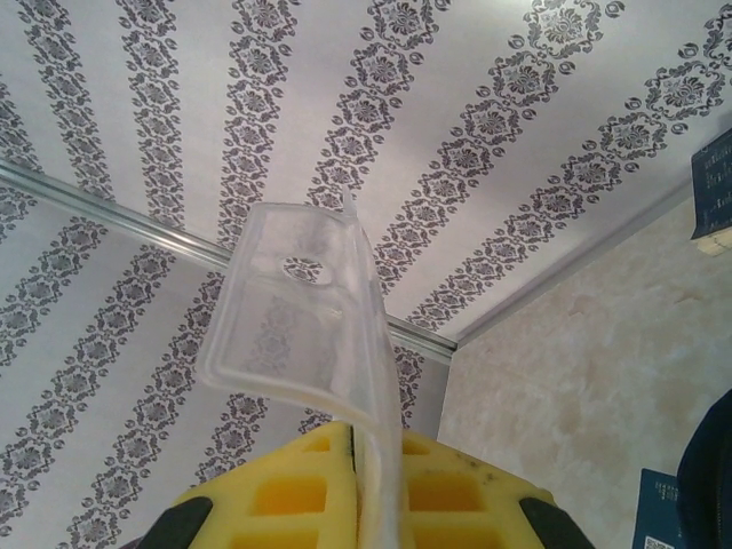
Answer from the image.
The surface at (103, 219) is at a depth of 33.3in.
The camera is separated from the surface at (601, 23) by 15.3in.
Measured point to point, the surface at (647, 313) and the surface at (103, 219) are 35.0in apart.
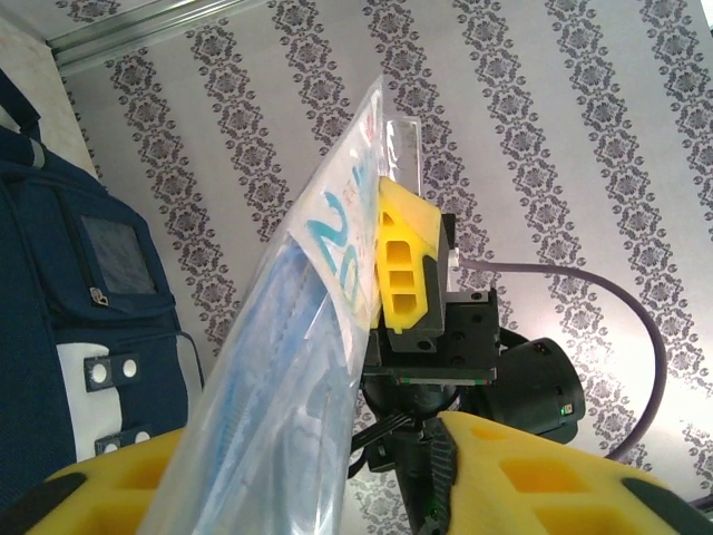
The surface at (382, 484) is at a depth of 27.7in.
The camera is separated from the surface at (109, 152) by 26.6in.
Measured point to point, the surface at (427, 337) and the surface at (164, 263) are 23.1in apart.
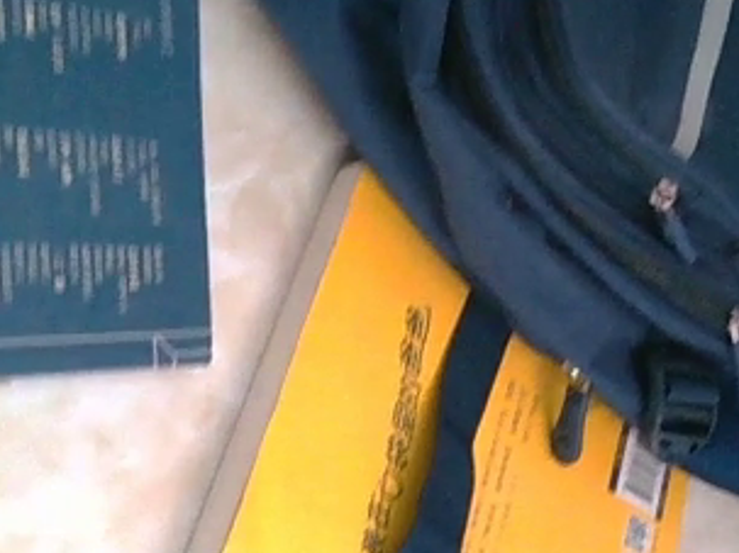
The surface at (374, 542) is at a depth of 11.5in.
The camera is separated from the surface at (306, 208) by 12.1in.
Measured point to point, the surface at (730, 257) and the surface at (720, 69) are 2.9in apart.
